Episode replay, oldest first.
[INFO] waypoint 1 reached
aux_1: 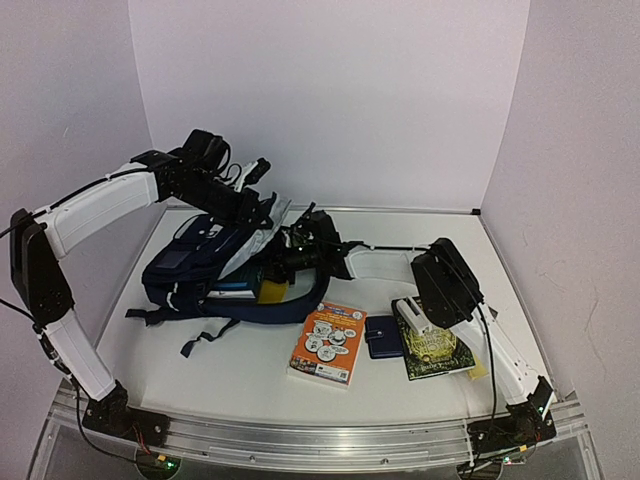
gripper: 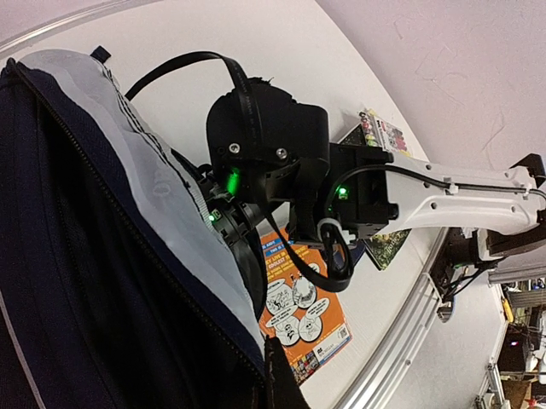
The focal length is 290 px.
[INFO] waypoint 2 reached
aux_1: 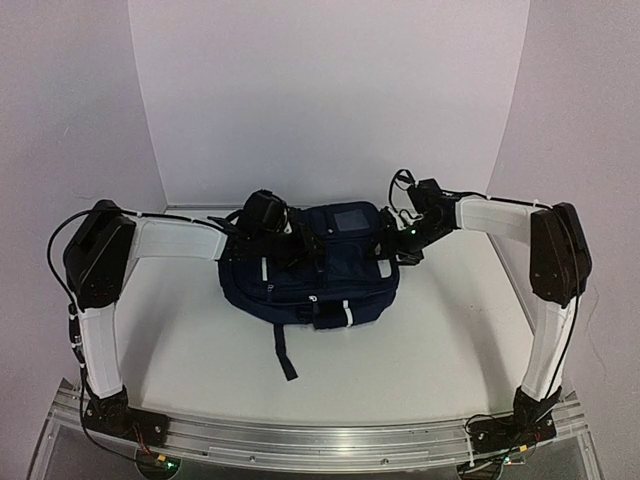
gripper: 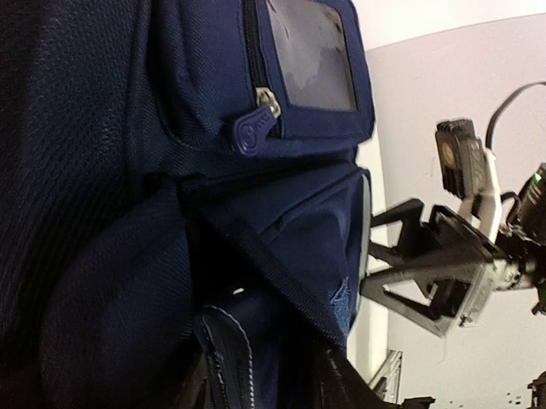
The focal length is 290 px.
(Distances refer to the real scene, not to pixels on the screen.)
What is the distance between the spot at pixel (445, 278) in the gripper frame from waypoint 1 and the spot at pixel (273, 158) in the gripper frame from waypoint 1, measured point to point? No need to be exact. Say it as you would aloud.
Fifty-eight centimetres

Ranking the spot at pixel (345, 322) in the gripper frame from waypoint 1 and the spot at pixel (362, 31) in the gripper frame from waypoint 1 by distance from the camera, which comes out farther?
The spot at pixel (362, 31) in the gripper frame from waypoint 1

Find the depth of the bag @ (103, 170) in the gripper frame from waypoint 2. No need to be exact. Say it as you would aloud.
Seven centimetres

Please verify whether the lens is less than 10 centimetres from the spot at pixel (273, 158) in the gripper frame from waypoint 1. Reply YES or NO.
NO

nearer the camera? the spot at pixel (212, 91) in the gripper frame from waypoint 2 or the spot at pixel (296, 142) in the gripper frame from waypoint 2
The spot at pixel (212, 91) in the gripper frame from waypoint 2

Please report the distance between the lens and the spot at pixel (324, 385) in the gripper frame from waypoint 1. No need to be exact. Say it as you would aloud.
Thirty-six centimetres

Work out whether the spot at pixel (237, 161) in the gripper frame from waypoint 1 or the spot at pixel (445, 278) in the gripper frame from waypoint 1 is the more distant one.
The spot at pixel (445, 278) in the gripper frame from waypoint 1

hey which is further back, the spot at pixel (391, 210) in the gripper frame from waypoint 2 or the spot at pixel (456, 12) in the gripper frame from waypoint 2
The spot at pixel (456, 12) in the gripper frame from waypoint 2

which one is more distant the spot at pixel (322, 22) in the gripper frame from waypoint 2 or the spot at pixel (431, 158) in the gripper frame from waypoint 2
The spot at pixel (431, 158) in the gripper frame from waypoint 2

